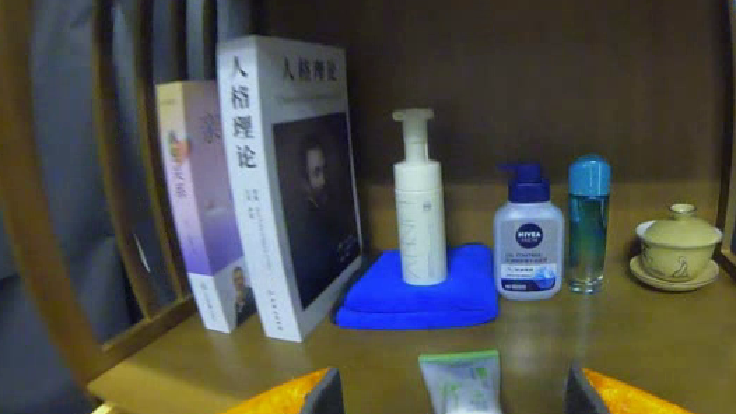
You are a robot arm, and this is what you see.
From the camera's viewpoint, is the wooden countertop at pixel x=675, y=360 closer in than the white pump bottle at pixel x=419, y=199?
Yep
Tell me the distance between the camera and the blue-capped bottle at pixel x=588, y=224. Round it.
37 cm
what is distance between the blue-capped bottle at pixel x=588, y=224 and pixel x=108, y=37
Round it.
45 cm
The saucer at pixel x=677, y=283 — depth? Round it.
34 cm
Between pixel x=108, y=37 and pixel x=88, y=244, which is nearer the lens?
Pixel x=108, y=37
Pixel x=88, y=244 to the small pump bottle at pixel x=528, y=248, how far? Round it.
73 cm
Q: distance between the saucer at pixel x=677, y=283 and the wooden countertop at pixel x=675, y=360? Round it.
12 cm
